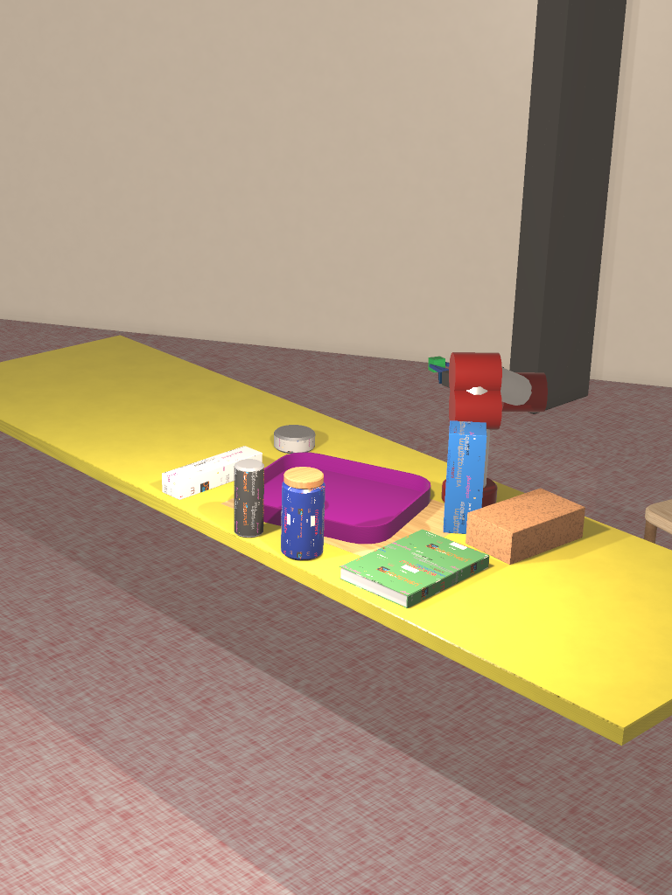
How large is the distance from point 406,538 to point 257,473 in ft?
0.935

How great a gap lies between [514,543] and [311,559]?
0.352 m

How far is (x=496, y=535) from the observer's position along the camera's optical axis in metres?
2.587

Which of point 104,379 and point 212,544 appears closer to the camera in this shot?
point 104,379

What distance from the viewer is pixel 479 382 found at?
8.957 feet

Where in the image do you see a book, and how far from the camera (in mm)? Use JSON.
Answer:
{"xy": [414, 568], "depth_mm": 2501}

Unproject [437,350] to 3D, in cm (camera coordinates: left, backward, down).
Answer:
(-40.5, -595.6, -38.7)

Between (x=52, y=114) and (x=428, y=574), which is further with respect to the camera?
(x=52, y=114)

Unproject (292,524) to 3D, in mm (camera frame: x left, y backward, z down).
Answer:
(74, -2542, 132)

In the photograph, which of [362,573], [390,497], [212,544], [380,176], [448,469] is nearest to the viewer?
[362,573]

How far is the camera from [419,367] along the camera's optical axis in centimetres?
592.0

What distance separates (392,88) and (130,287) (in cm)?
138.1

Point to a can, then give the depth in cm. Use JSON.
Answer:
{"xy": [294, 439], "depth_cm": 301.7}

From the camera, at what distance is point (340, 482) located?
2889mm

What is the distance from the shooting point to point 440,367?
3.197 m

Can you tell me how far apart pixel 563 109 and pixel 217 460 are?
266.3 centimetres

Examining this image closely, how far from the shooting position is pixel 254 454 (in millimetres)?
2914

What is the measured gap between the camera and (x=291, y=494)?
2523 mm

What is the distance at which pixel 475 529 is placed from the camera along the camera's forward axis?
2625mm
